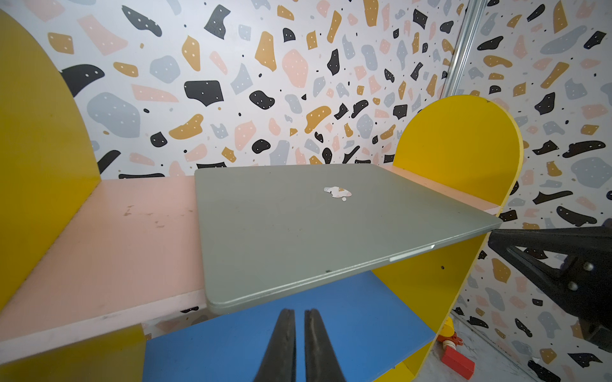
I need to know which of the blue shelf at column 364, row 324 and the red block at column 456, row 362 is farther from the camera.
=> red block
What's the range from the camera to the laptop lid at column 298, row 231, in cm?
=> 16.4
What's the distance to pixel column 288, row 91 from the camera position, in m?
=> 0.397
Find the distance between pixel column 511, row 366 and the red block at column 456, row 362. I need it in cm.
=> 16.4
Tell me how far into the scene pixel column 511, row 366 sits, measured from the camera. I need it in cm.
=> 52.4
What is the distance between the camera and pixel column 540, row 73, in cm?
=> 49.5
